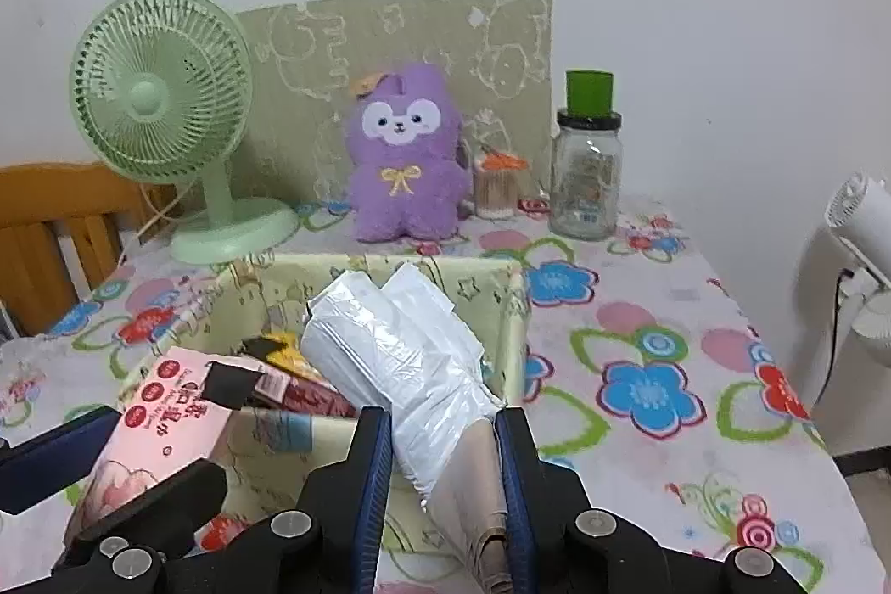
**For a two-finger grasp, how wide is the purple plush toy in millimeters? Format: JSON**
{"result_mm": 125}

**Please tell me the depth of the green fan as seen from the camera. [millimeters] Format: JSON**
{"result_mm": 422}

